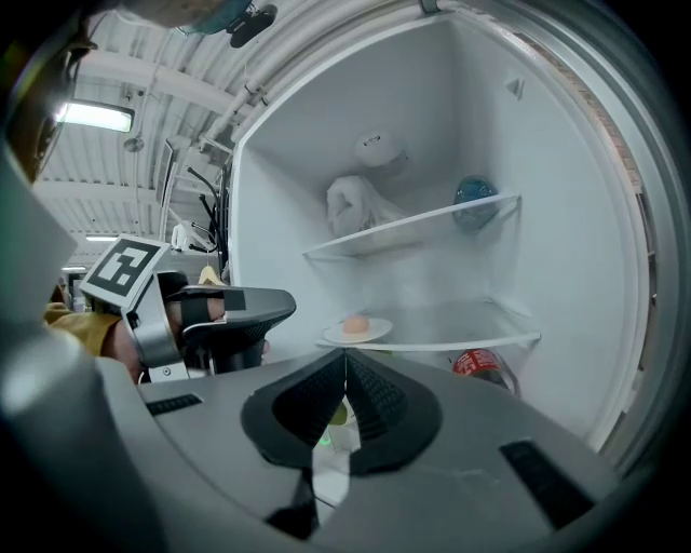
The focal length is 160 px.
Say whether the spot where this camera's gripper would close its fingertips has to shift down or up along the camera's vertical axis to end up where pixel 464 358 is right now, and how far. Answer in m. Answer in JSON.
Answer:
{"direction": "down", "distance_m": 0.113}

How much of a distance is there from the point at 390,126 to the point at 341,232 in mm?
279

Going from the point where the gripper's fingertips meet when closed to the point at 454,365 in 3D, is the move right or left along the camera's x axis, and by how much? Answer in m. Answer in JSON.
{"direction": "right", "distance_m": 0.234}

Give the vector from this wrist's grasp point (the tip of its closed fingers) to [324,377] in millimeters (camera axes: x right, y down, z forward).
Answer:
(-5, 5, -23)

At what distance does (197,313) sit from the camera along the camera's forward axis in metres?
0.100

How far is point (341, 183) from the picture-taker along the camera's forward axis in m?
0.365

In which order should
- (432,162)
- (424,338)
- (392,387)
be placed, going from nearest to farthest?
(392,387) < (432,162) < (424,338)

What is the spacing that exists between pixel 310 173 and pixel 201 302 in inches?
15.08

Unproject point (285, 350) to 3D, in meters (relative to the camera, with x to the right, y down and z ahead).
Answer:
(-0.113, 0.141, 0.278)

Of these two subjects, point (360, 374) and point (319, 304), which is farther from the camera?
point (319, 304)

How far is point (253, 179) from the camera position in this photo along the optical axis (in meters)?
0.266

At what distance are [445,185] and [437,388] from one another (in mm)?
554

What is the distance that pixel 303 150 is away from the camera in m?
0.294

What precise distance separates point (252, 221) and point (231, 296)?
0.637 ft

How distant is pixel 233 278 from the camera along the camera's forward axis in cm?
23.5

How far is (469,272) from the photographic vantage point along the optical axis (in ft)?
1.376

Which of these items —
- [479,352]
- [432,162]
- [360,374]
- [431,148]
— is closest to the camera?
[360,374]

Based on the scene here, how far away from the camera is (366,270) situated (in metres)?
0.590

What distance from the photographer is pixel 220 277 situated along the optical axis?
0.531m

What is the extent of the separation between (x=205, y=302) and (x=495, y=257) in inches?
19.64

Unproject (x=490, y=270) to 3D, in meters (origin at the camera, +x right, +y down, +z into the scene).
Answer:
(0.371, -0.011, 0.340)

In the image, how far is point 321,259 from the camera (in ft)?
1.364

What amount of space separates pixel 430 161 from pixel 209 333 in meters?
0.545

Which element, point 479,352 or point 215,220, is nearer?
point 479,352

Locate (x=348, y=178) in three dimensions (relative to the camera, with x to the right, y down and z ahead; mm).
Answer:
(4, -235, 366)

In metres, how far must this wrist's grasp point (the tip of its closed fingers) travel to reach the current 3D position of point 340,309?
0.357

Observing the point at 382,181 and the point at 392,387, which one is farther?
the point at 382,181
